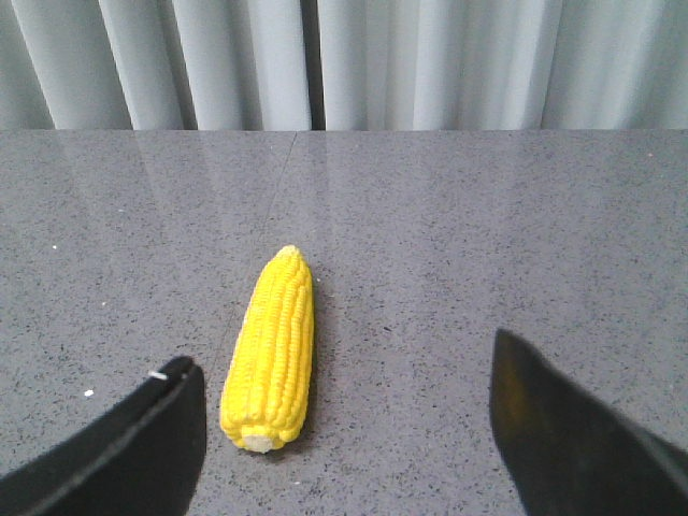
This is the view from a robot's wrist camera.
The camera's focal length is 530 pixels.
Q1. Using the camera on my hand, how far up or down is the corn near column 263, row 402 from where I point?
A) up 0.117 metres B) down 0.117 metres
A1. B

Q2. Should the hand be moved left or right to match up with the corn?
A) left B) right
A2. A

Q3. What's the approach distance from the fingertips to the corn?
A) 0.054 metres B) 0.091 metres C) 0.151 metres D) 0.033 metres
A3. C

